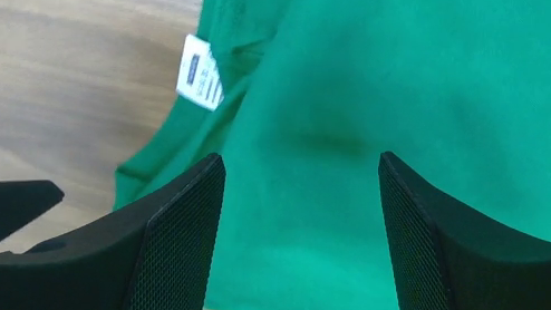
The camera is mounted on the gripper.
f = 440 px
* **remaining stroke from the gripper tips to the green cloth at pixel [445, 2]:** 6cm
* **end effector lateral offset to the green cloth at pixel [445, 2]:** 6cm right
